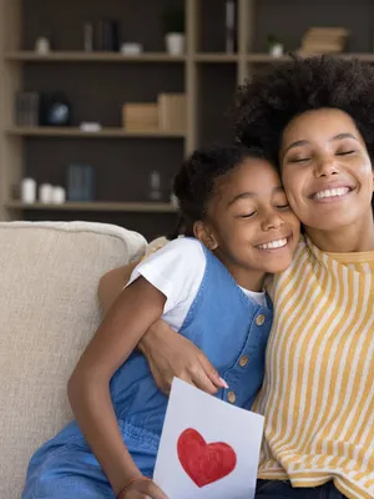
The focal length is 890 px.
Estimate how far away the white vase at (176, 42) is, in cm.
513.3
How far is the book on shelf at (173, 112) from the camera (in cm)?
513.7
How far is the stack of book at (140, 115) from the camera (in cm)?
519.5
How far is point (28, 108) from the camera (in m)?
5.285
